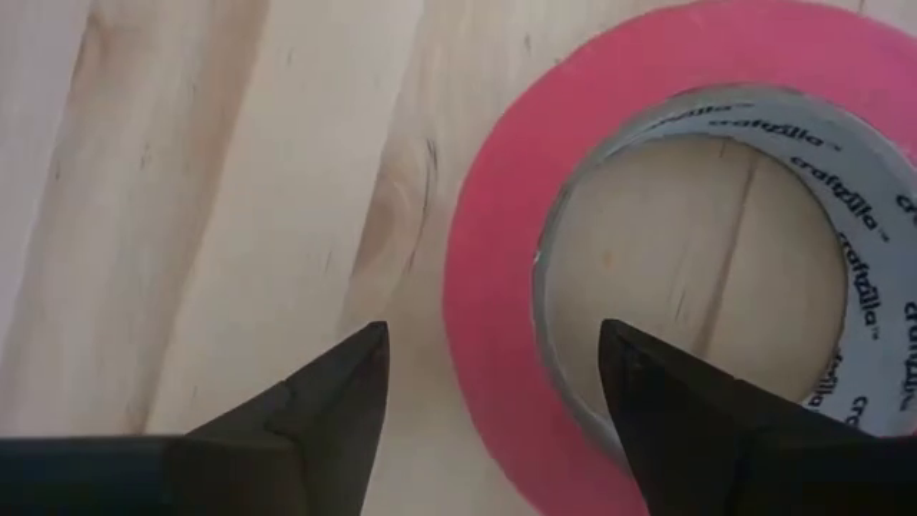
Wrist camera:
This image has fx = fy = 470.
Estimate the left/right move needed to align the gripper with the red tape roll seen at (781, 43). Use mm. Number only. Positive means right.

+53

